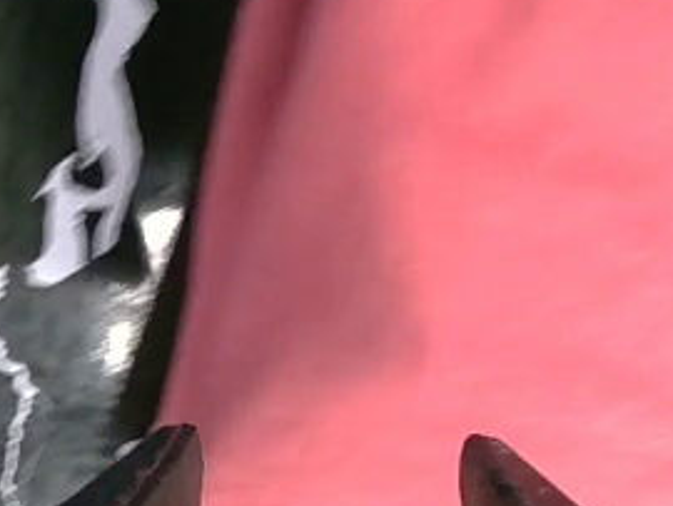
Work out how far the spot at pixel x=365, y=322 is from the camera's viewpoint. Use centimeters. Tell me briefly.
Answer: The depth is 16.8 cm.
Tell me how far into the scene the spot at pixel x=198, y=215 sits, measured from the camera. Use centimeters. Tell me briefly.
Answer: I'd say 16.6 cm.
Please tell me whether the spot at pixel x=295, y=245 or the spot at pixel x=621, y=467 is farther from the camera. Tell me briefly.
Answer: Probably the spot at pixel x=621, y=467.
In this image, which is closer: the spot at pixel x=108, y=38 or the spot at pixel x=405, y=405? Tell me briefly.
Answer: The spot at pixel x=108, y=38.
the camera and the spot at pixel x=128, y=248 less than 40 cm apart?
Answer: Yes.
